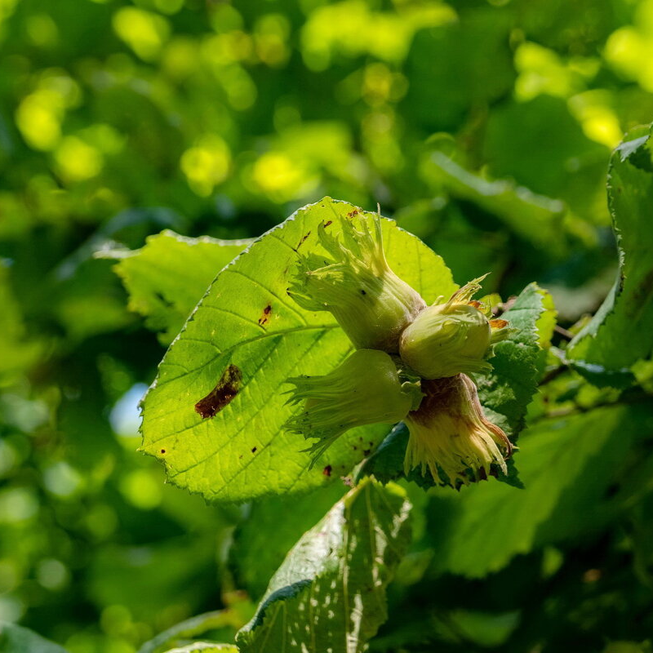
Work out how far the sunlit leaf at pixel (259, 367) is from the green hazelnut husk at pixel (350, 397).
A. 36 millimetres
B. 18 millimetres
A.
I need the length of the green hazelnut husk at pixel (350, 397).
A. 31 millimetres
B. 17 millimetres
A.
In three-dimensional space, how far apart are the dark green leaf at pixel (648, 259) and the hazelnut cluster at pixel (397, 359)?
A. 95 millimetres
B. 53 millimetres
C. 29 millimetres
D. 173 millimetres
A.
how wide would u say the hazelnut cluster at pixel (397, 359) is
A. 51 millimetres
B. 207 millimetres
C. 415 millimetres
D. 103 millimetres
A.
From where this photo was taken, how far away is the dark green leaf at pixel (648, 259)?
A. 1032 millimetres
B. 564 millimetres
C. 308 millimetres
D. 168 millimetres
C.
